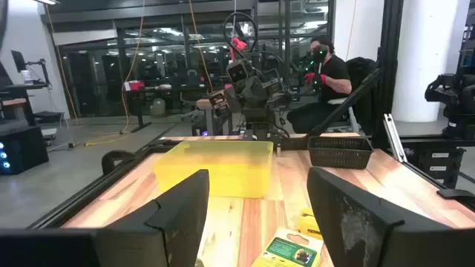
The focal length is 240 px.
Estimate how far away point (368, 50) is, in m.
3.398
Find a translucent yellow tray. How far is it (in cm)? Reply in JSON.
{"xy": [241, 176], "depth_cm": 47.8}
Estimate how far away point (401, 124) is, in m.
3.601
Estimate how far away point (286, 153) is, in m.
0.728
